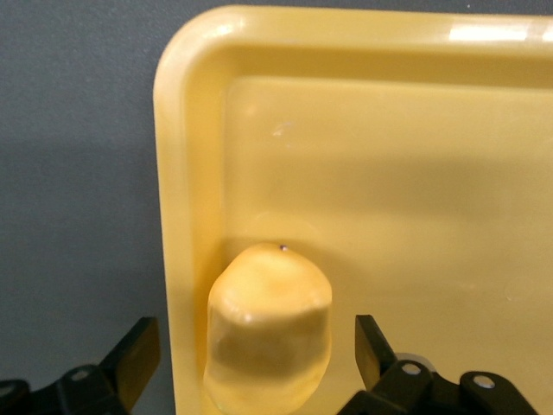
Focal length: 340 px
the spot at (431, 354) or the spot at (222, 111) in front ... The spot at (222, 111).
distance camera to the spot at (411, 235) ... 18.7 cm.
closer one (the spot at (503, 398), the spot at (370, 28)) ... The spot at (503, 398).
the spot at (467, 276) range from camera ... 19.2 cm.
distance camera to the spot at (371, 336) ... 12.8 cm.
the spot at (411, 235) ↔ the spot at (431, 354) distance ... 8.2 cm.
